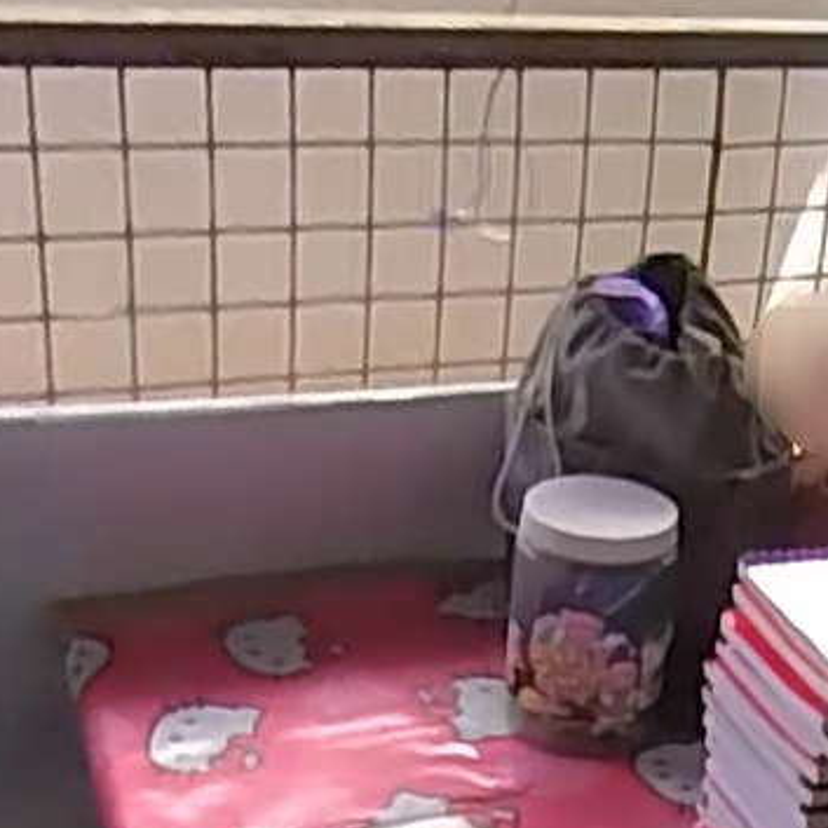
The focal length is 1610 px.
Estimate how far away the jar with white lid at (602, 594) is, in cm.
102.6
